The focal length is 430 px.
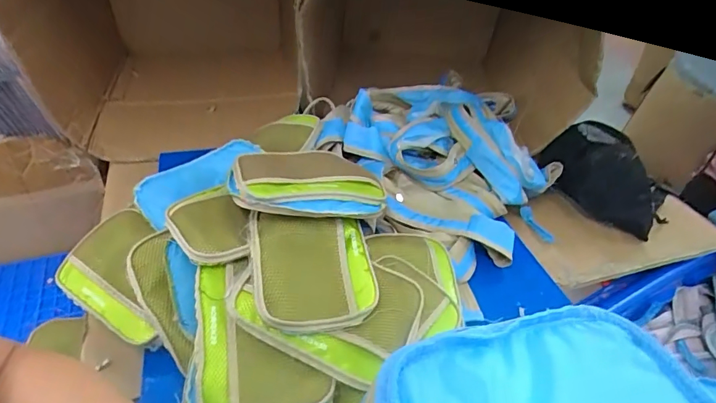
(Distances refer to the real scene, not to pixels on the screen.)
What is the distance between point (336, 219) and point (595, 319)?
311 mm

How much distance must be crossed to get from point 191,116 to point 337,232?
74.9cm

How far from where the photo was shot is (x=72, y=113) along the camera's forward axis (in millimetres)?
750

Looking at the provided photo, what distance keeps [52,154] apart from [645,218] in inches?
45.56

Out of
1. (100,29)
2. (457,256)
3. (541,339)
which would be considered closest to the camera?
(541,339)

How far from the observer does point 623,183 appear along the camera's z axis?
31.73 inches

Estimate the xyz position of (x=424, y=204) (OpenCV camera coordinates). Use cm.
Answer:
(11.0, 0.5, 70.7)

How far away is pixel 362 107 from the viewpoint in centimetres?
77.2

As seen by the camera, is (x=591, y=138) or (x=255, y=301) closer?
(x=255, y=301)

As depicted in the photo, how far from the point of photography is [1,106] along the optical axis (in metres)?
0.830

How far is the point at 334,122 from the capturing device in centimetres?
75.7

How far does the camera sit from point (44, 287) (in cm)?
93.9

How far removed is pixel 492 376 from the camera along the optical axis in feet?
0.708

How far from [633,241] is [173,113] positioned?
42.30 inches

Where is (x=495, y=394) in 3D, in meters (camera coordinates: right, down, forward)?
(0.066, 0.093, 0.209)

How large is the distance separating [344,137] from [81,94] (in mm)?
499

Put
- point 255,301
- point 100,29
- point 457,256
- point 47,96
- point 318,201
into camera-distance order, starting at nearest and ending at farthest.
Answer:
point 255,301, point 318,201, point 457,256, point 47,96, point 100,29

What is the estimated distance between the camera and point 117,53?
104.7 centimetres

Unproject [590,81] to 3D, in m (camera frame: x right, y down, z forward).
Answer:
(0.467, -0.241, 0.867)

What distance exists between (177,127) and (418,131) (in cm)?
69.3

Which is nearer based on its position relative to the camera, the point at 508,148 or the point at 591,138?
the point at 508,148

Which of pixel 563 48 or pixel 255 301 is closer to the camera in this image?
pixel 255 301

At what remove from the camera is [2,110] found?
0.836 metres
